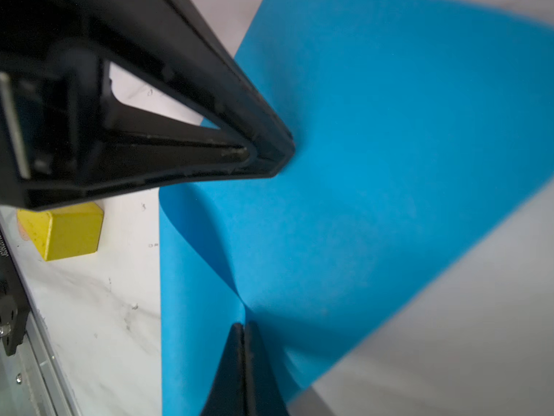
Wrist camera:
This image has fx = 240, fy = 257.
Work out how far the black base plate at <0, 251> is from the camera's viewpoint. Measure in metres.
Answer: Maybe 0.244 m.
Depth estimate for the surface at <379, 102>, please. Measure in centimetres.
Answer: Approximately 7.3 cm.
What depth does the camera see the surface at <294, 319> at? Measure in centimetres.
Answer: Somewhere near 9.1 cm.
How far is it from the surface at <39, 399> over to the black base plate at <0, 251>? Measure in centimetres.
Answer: 16.3 cm
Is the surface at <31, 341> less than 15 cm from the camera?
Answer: no
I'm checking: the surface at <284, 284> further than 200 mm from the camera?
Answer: no
